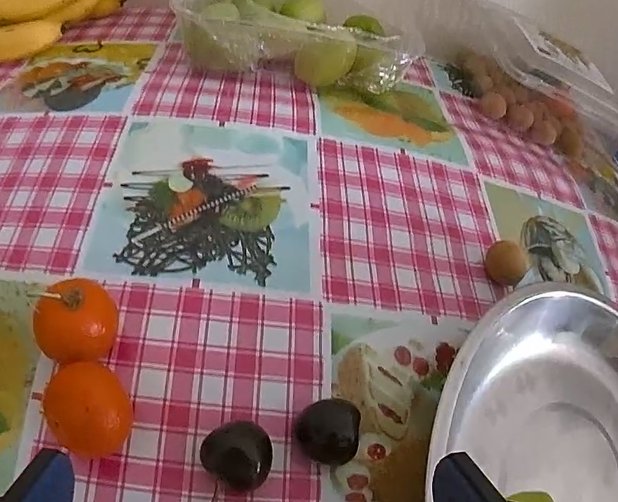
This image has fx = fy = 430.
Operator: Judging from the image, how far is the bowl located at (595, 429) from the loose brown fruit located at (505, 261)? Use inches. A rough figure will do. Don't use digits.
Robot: five inches
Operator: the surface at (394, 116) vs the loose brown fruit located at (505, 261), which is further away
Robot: the surface at (394, 116)
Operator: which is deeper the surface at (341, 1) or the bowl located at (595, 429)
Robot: the surface at (341, 1)
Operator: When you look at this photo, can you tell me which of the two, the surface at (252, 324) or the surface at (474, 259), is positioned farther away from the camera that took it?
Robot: the surface at (474, 259)
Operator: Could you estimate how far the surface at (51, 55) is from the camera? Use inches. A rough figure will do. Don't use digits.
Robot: twelve inches
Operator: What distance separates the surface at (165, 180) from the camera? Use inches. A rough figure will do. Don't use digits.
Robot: nine inches
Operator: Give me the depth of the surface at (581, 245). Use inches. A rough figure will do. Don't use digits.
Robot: twelve inches
